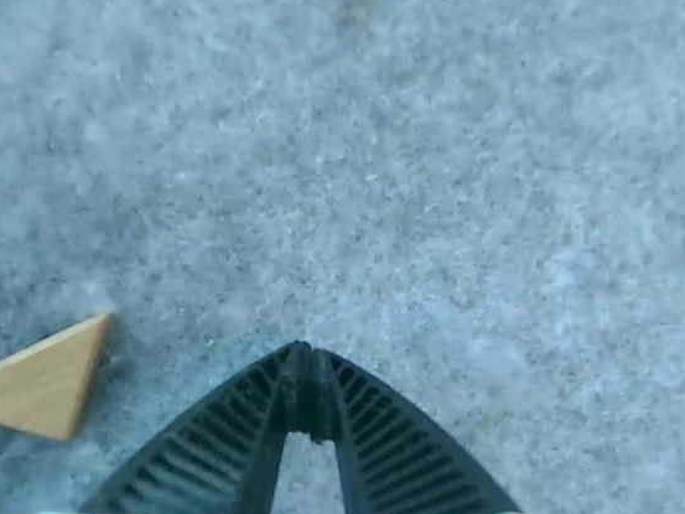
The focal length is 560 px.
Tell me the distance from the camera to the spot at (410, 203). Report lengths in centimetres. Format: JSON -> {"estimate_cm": 13.2}
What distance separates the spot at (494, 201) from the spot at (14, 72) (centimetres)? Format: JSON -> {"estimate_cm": 12.2}
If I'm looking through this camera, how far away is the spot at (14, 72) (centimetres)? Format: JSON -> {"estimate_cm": 13.9}
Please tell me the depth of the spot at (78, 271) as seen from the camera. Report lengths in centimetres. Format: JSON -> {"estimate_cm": 13.7}
